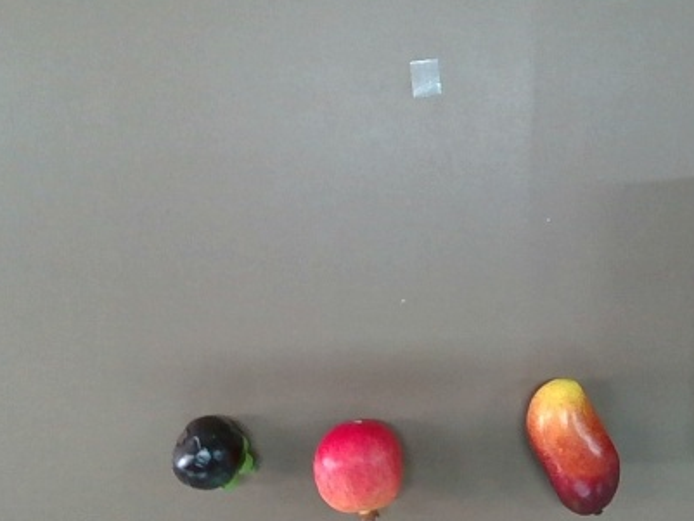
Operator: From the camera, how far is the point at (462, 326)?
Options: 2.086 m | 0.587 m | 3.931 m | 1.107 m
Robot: 0.587 m
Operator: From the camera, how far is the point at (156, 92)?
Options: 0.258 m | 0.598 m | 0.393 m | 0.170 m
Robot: 0.598 m
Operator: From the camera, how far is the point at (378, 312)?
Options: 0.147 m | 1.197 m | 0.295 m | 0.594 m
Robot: 0.594 m
